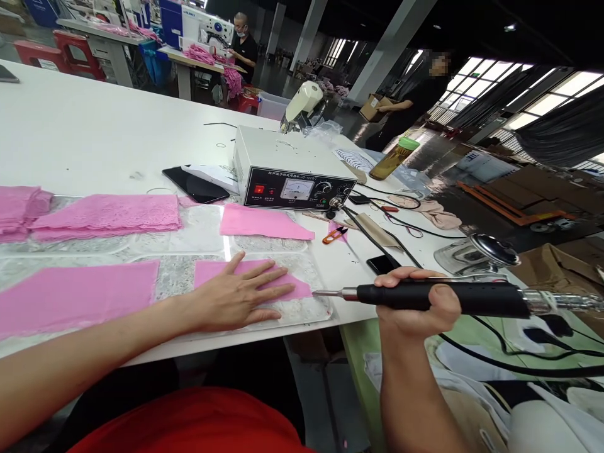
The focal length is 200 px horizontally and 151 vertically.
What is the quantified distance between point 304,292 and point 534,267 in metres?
1.134

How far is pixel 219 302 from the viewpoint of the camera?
0.218m

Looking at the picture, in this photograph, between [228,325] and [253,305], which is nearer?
[228,325]

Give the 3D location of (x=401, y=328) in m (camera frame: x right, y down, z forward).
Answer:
(0.107, 0.149, 0.232)

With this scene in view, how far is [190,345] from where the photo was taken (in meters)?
0.221

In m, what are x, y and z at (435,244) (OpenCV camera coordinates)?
(0.381, 0.067, 0.626)

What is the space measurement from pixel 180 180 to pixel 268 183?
22.5 cm

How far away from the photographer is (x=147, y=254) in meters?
0.266

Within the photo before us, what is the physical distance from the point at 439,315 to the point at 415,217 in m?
0.583

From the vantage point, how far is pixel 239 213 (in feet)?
1.242

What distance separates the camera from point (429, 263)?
0.536 metres

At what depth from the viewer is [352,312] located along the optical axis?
0.343 metres

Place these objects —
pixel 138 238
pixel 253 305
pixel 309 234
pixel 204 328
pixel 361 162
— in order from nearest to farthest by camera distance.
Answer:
pixel 204 328
pixel 253 305
pixel 138 238
pixel 309 234
pixel 361 162

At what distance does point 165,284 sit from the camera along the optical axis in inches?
9.68

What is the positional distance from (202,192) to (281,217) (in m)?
0.211

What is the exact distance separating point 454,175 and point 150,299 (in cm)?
876.2

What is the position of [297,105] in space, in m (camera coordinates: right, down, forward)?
(-0.022, -0.583, 0.720)

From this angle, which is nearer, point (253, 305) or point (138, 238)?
point (253, 305)

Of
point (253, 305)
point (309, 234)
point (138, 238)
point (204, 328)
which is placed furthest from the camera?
point (309, 234)

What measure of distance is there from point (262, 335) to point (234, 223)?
23.7 centimetres

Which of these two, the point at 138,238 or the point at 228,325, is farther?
the point at 138,238

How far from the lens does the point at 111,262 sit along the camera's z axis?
23.6cm

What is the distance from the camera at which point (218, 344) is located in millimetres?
236
